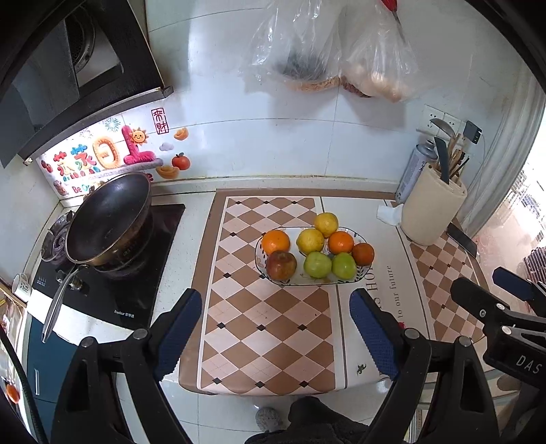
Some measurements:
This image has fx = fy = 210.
Roughly how far is the surface at <363, 324> from the surface at <137, 314> in the actual scene (meters)? Leave out the unit.
0.502
What is the depth value of the surface at <249, 215> (meters)? Leave out the unit.
0.592
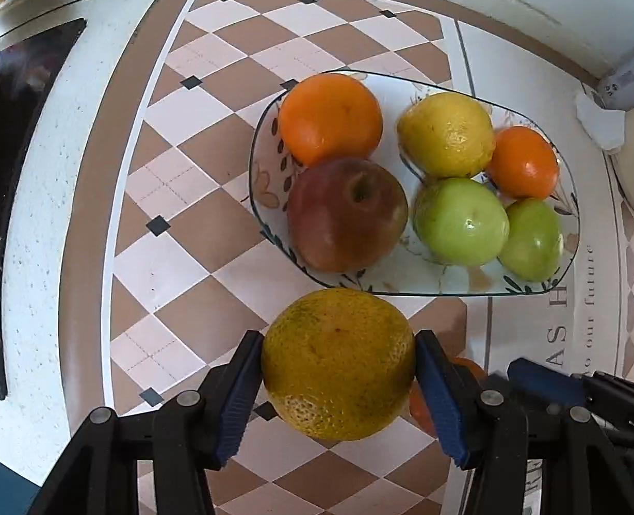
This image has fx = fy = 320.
Roughly how far is the surface at <324, 18> from the surface at <321, 456> in the actual scene (meters)? Leave out the unit.
0.372
What is the depth value of the surface at <321, 456> (meters)? Leave out the unit.
0.196
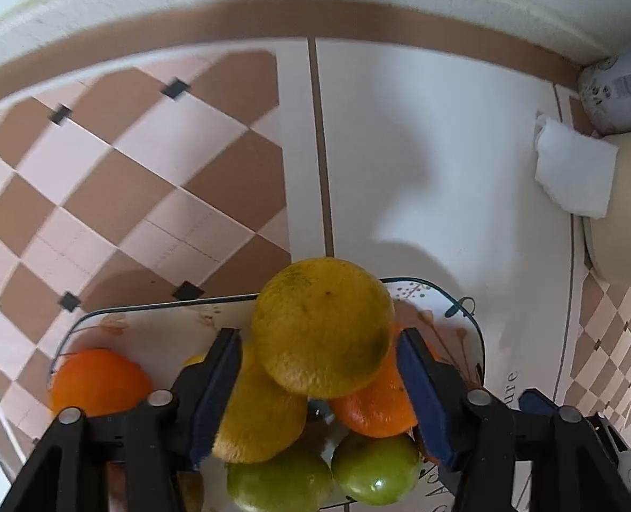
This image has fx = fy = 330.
Roughly how far is the surface at <432, 241> from the surface at <87, 28> in the actual scene (meters)? Leave out the unit.
0.277
What is the depth value of the surface at <528, 408> (meters)? Leave out the unit.
0.156
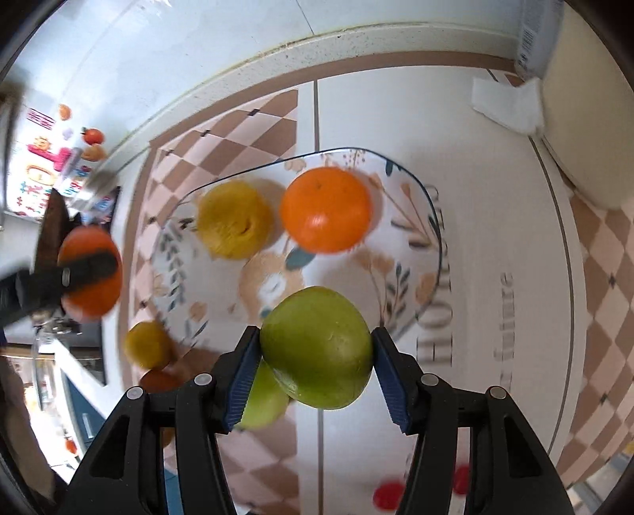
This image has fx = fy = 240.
Roughly how far is the surface at <392, 315> from the surface at <363, 433> in the actual scene (meters)? Leave out the unit.
0.104
What is the depth value of the surface at <392, 315> (meters)? Leave out the unit.
0.156
